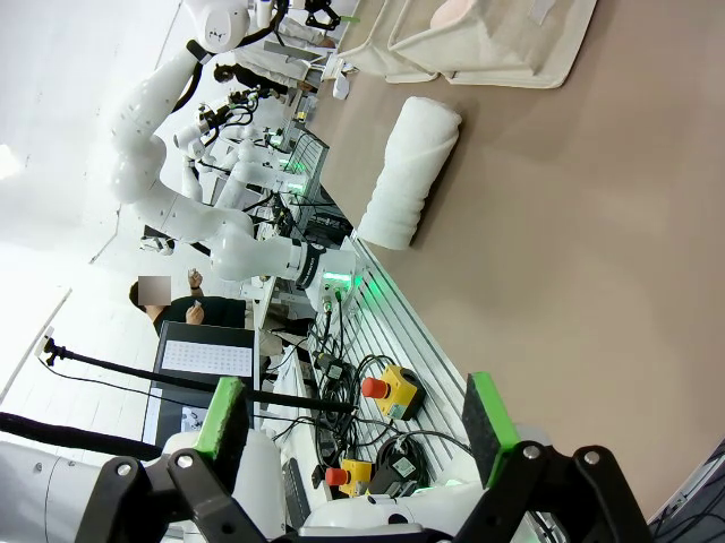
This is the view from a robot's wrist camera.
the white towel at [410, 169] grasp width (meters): 0.072
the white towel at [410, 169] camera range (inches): 21.0
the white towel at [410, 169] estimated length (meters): 0.219
